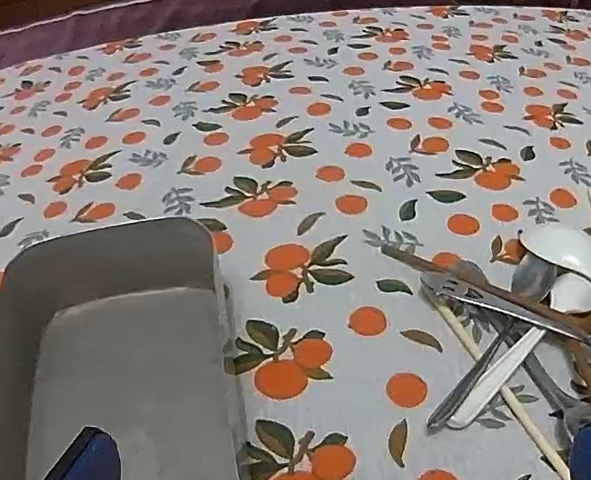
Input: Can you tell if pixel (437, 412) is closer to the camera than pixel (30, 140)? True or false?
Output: True.
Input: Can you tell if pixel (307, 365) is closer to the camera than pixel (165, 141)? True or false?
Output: True.
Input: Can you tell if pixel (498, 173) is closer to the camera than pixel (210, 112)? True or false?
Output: True.
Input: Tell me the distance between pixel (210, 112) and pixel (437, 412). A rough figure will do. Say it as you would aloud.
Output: Thirty-four centimetres.
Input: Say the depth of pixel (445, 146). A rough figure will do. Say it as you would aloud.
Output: Forty-three centimetres.
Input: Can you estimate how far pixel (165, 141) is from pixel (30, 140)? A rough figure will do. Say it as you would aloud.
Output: Fifteen centimetres.
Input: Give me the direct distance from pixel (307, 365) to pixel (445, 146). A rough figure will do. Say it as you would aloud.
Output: Twenty-three centimetres.
